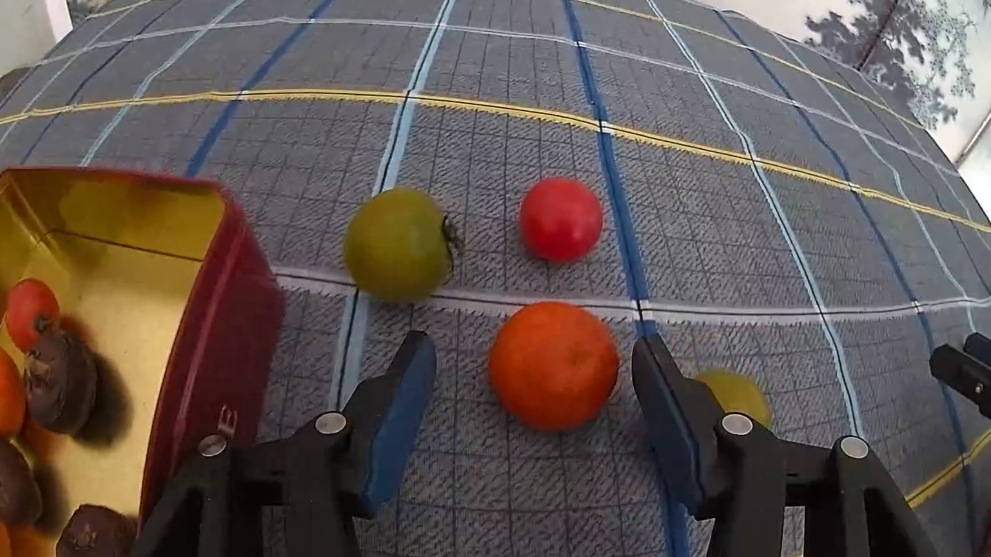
Question: In the camera image, which way should you move to go from the yellow-green fruit at (738, 395) toward the red fruit at (562, 212), right or left?
Answer: left

Question: Between the claim that the orange fruit at (555, 355) is further left than the yellow-green fruit at (738, 395) and the claim that the yellow-green fruit at (738, 395) is further left than the orange fruit at (555, 355), which is correct, the second claim or the first claim?
Answer: the first claim

Question: In Hebrew reading order, which of the green fruit at (397, 246) or the red fruit at (562, 212) would be read first?
Answer: the red fruit

Question: If a robot used the green fruit at (397, 246)'s position as its estimate of where the orange fruit at (555, 355) is, which way would that estimate be off in the image, right or left?
Answer: left

Question: If you ran a tape measure from the lens to each object, which of the red fruit at (562, 212) or the orange fruit at (555, 355) would give the larger reading?
Answer: the red fruit

